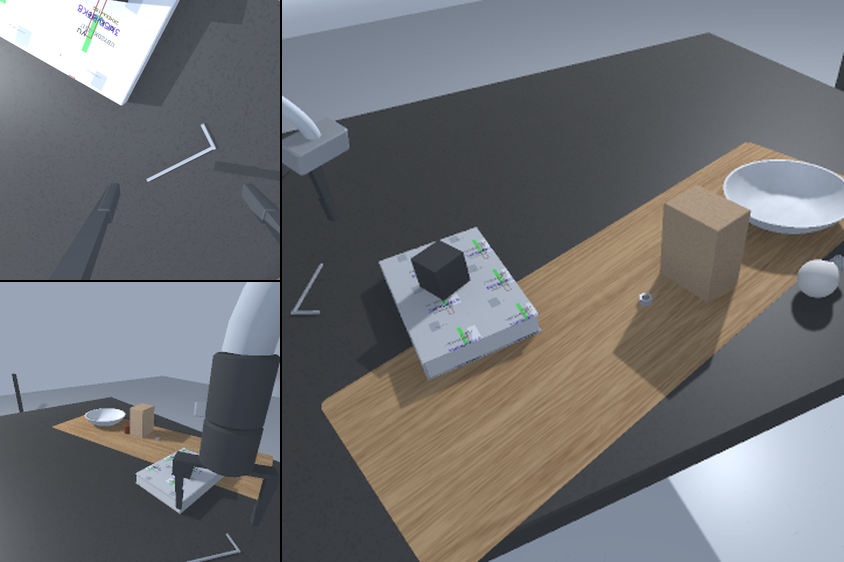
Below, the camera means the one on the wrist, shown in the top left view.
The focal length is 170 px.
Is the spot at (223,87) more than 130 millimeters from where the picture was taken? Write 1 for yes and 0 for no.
1
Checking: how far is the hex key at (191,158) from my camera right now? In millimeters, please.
Roughly 188 millimeters from the viewpoint.
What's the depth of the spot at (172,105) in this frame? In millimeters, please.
175 millimeters.
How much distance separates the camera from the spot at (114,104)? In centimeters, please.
Around 18.1 centimeters.
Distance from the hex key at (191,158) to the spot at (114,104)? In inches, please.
My estimate is 3.9 inches.
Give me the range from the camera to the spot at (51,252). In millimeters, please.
The camera is 260 millimeters from the spot at (51,252).
